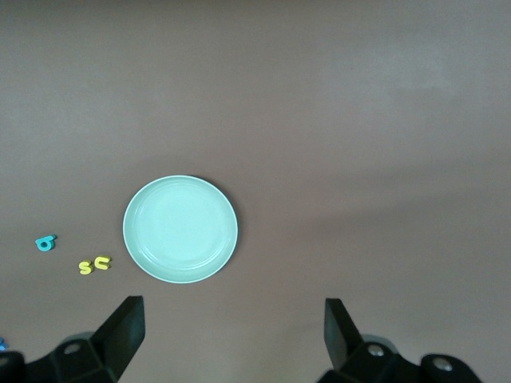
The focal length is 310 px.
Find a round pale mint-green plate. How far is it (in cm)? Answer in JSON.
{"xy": [180, 227], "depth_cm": 56.2}
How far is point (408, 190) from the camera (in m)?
0.58
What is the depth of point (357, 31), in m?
0.52
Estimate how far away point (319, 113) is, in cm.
54.2
